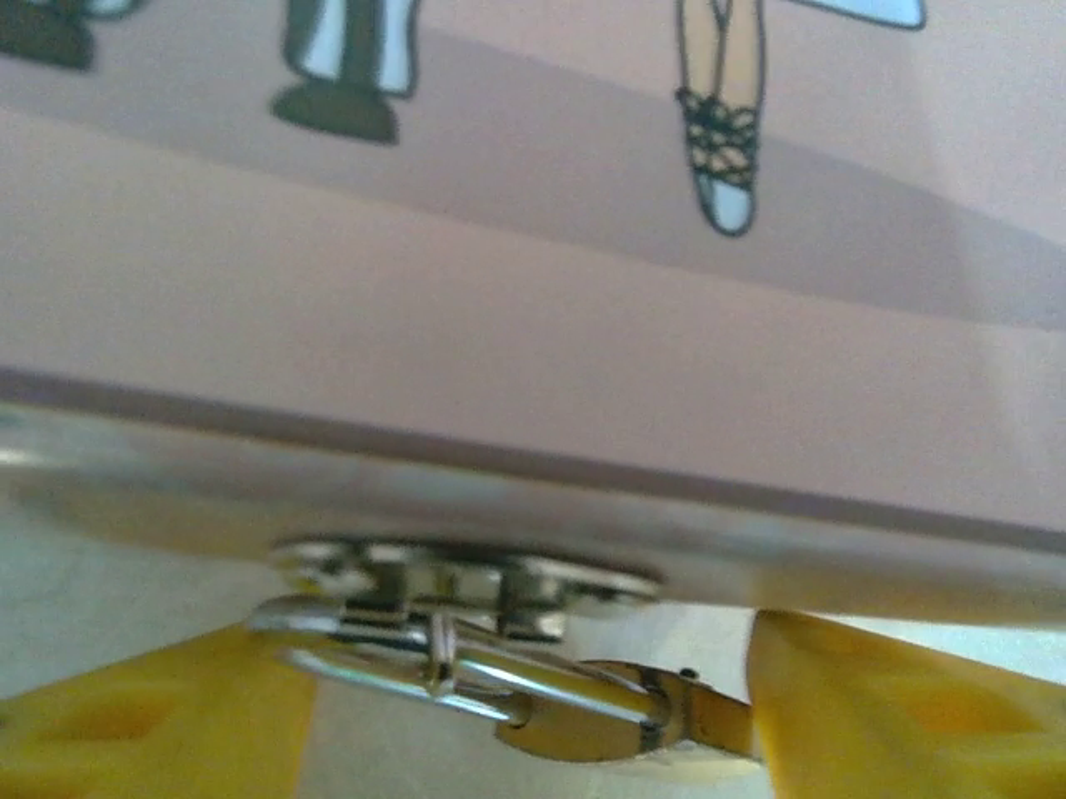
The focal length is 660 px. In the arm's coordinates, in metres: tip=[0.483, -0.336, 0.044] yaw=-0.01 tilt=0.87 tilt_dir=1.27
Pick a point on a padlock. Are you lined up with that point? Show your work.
Padlock: at (608, 721)
Where the gripper would land if it went straight down: (529, 648)
Offset right in the picture ≈ 0.007 m
Offset up in the picture ≈ -0.009 m
Picture right, in the arm's axes = (cos(yaw), sin(yaw)) = (cos(-0.01), sin(-0.01)) = (1.000, -0.010)
Picture up, in the arm's axes = (-sin(yaw), cos(yaw)) = (0.010, 1.000)
Move = offset right · picture right + offset up · picture up = 0.007 · (1.000, -0.010) + (-0.009) · (0.010, 1.000) = (0.007, -0.009) m
Goal = tip + move = (0.483, -0.336) + (0.007, -0.009) = (0.490, -0.345) m
Distance to move = √(0.007² + (-0.009)²) = 0.011 m
Lined up (within 0.02 m)? 0.011 < 0.02, so yes
